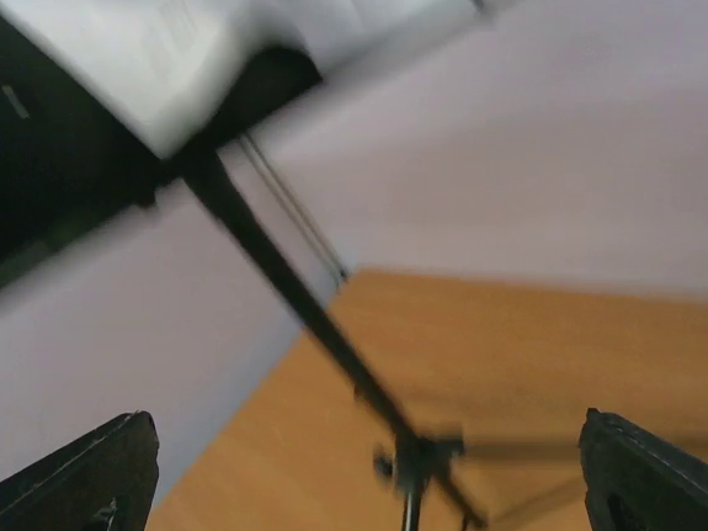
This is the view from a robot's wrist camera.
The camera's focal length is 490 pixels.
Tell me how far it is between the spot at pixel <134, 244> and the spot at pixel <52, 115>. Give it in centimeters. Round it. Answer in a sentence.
The distance separating the spot at pixel <134, 244> and the spot at pixel <52, 115> is roughly 64 cm.
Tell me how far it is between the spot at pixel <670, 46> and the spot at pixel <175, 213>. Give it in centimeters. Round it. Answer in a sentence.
The distance separating the spot at pixel <670, 46> and the spot at pixel <175, 213> is roughly 73 cm.
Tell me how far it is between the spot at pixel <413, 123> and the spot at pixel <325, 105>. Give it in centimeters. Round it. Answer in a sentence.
The distance separating the spot at pixel <413, 123> and the spot at pixel <325, 105> is roughly 15 cm.
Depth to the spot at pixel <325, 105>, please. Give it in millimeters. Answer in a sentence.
From where the picture was taken, the spot at pixel <325, 105> is about 715 mm away.
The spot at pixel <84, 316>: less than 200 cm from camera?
Yes
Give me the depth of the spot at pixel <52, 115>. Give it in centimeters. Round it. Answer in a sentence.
Along the camera's viewing axis, the spot at pixel <52, 115> is 20 cm out.
